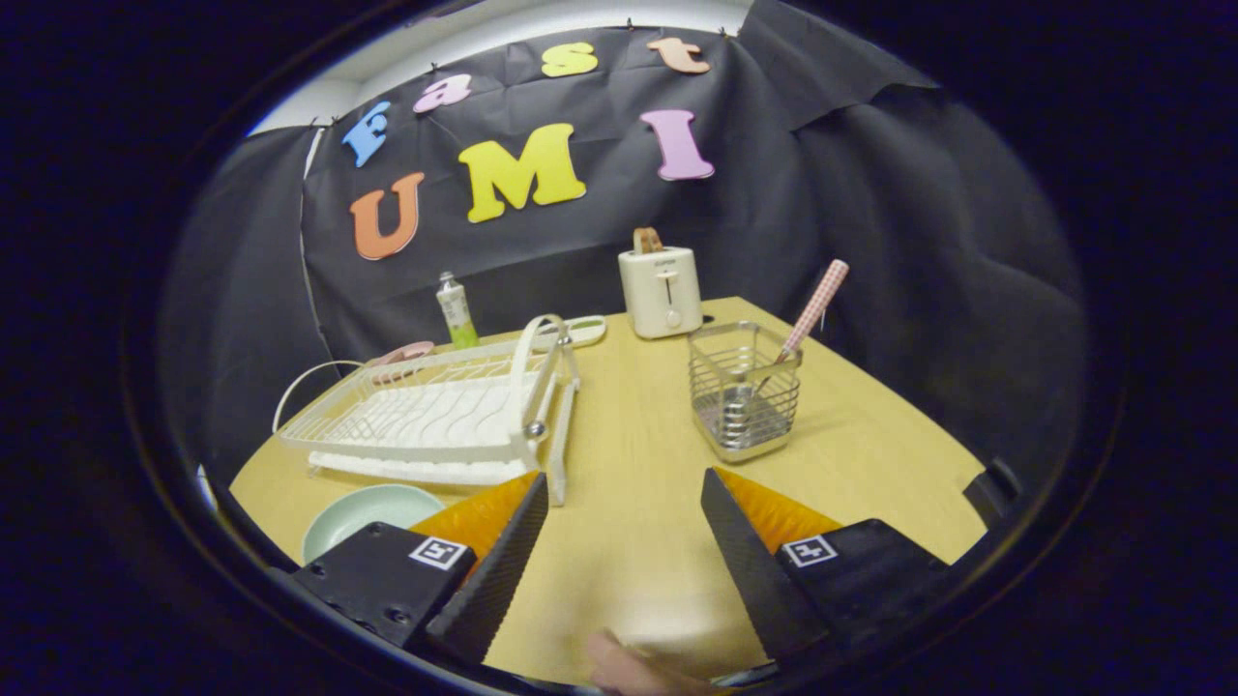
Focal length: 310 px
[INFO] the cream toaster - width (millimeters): 127
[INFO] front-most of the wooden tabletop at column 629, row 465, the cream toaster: wooden tabletop
